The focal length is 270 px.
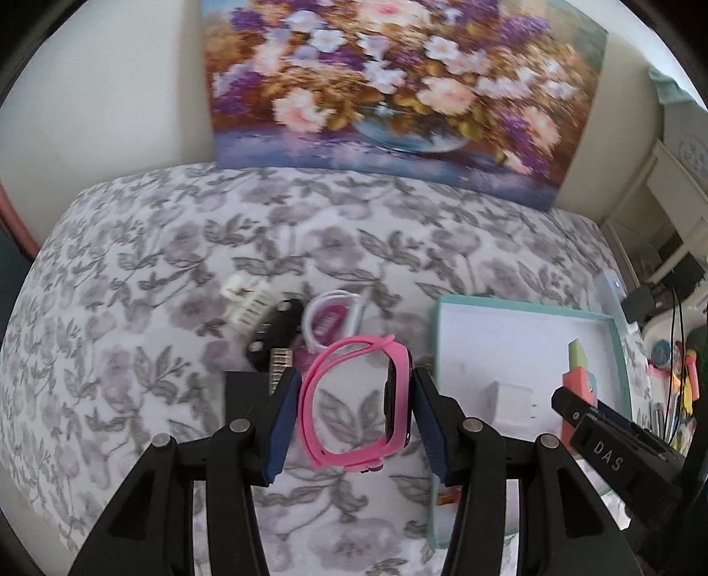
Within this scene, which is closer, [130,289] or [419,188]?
[130,289]

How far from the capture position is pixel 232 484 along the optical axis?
0.050m

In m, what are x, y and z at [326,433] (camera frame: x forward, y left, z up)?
(0.213, 0.022, -0.111)

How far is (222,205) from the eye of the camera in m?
0.339

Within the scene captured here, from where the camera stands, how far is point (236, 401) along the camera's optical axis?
19.5 cm

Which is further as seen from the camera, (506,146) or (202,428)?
(506,146)

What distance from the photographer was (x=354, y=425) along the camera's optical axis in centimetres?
21.8

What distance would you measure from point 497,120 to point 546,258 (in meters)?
0.218

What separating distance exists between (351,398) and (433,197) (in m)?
0.300

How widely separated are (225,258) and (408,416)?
0.911 ft

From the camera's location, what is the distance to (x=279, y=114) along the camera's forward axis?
0.317 meters

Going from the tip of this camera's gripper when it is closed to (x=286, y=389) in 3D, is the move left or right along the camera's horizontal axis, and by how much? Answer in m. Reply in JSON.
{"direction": "left", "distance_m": 0.025}

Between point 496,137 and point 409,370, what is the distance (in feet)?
1.272

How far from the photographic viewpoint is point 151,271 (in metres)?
0.282

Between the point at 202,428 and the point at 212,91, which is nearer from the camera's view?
the point at 202,428

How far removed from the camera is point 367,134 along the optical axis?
33.8cm

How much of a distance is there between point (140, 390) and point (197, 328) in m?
0.097

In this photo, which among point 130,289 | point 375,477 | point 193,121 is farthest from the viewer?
point 193,121

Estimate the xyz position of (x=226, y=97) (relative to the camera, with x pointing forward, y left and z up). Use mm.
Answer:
(286, 190, 311)

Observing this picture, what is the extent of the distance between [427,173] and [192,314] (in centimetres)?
37.8

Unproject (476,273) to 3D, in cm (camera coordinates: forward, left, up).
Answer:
(30.4, -15.0, 3.8)

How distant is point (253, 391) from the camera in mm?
200

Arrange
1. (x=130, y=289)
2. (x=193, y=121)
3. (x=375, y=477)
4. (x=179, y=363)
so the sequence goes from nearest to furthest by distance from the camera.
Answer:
(x=375, y=477)
(x=179, y=363)
(x=130, y=289)
(x=193, y=121)

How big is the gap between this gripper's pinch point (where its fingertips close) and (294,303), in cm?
12.7

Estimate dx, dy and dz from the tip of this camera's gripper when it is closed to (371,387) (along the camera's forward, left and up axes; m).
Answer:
(0.105, -0.016, -0.040)

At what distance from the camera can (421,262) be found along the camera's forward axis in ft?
1.002

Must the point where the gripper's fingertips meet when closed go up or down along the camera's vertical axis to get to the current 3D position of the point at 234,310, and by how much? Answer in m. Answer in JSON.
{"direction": "up", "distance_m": 0.030}
